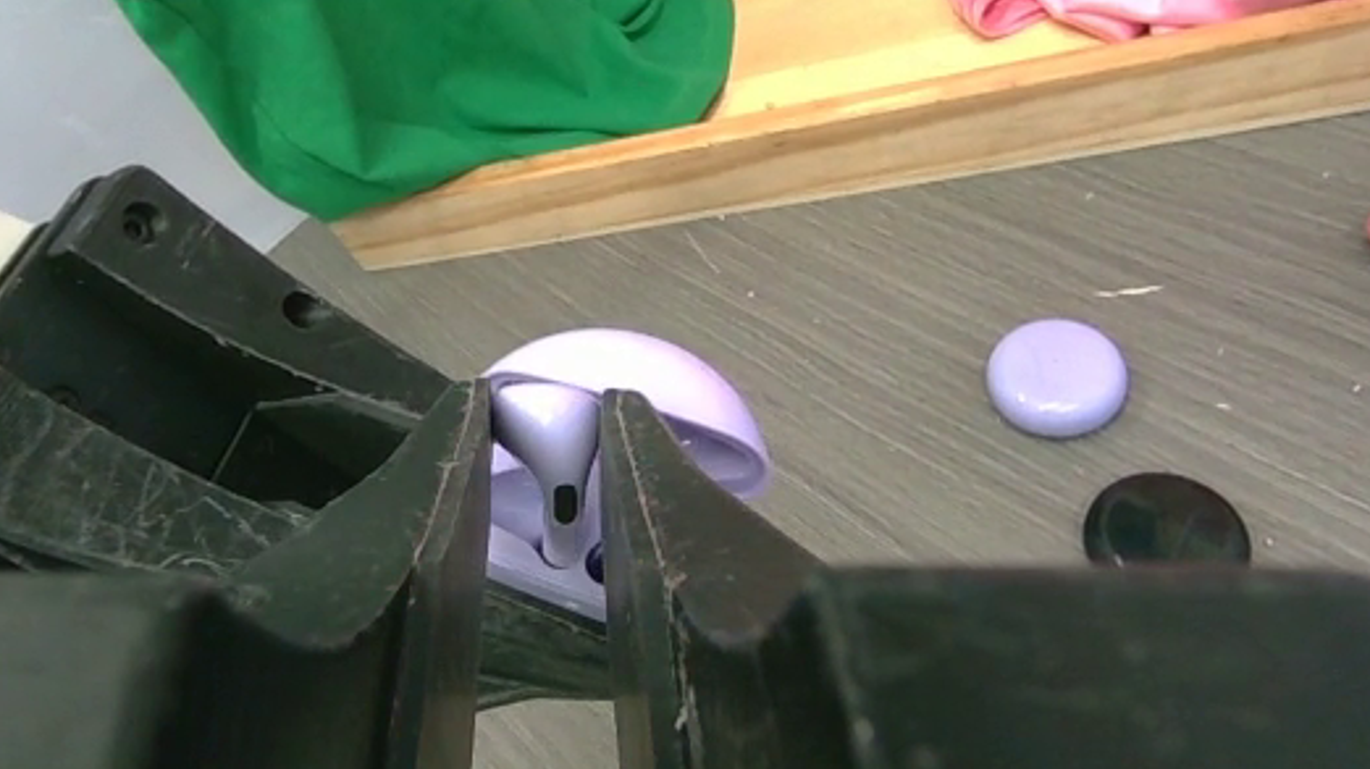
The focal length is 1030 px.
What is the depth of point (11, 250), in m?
0.188
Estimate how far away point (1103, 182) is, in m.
0.457
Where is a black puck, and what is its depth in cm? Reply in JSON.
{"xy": [1166, 520], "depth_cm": 34.0}
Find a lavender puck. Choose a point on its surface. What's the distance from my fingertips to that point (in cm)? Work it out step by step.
Where the fingertips would meet: at (545, 411), depth: about 14.9 cm
Lavender puck: at (1053, 379), depth: about 38.6 cm
Forward = object depth - fingertip depth = 38.6 - 14.9 = 23.7 cm
Right of the fingertips: about 18.8 cm
Down from the fingertips: about 1.7 cm
Distance = sqrt(forward^2 + right^2 + down^2) = sqrt(23.7^2 + 18.8^2 + 1.7^2) = 30.3 cm
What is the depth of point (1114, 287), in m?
0.423
